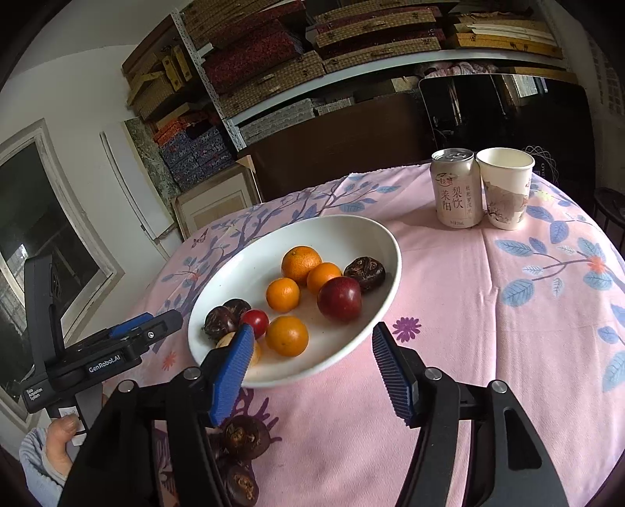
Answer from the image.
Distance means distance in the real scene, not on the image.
The vector from the spot at pixel <314, 174> to the spot at pixel <164, 439> has a length of one thousand one hundred nine millimetres.
The spot at pixel <422, 131> and the spot at pixel <367, 317> are nine hundred sixty-six millimetres apart.
The spot at pixel <115, 250> and the spot at pixel <133, 161> are five hundred sixty millimetres apart.
In the depth comparison of the spot at pixel <115, 250> and the spot at pixel <422, 131>, the closer one is the spot at pixel <422, 131>.
Checking the spot at pixel <367, 317> against the spot at pixel <314, 174>, the one with less depth is the spot at pixel <367, 317>.
Seen from the camera, the spot at pixel <133, 161> lies at a depth of one thousand seventy millimetres.
Of the spot at pixel <393, 446> and the spot at pixel <164, 439>, the camera is farther from the spot at pixel <164, 439>.
